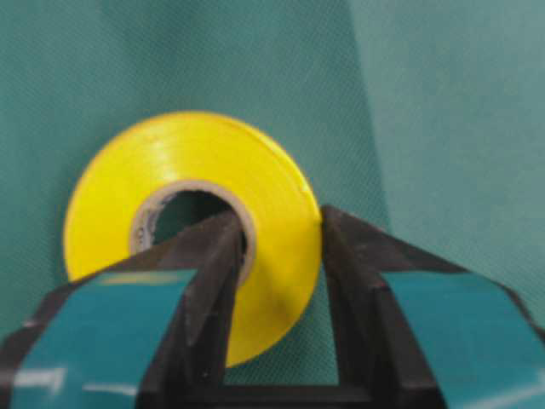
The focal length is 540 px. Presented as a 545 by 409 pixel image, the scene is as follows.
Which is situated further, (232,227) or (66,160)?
(66,160)

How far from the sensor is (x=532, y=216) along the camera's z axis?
163mm

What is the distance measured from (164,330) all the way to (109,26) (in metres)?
0.115

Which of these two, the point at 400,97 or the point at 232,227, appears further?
the point at 400,97

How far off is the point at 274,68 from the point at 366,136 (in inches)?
1.36

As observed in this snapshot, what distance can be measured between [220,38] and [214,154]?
0.136 ft

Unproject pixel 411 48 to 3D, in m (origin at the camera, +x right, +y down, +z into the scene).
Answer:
(0.044, -0.045, 0.161)

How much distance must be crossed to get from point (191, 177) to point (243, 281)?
0.103ft

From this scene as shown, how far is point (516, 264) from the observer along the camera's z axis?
164 mm

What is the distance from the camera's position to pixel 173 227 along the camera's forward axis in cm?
16.5

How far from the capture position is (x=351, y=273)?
0.111 metres

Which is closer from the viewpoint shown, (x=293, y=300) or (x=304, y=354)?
(x=293, y=300)

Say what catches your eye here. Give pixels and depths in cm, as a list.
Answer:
- yellow tape [171,166]: 14.4 cm

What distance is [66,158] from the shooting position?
0.168 metres

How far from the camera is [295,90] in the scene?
163 millimetres

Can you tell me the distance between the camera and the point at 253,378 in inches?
6.71

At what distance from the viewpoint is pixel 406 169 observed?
163 mm

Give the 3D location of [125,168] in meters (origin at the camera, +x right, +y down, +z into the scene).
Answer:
(-0.037, -0.009, 0.145)
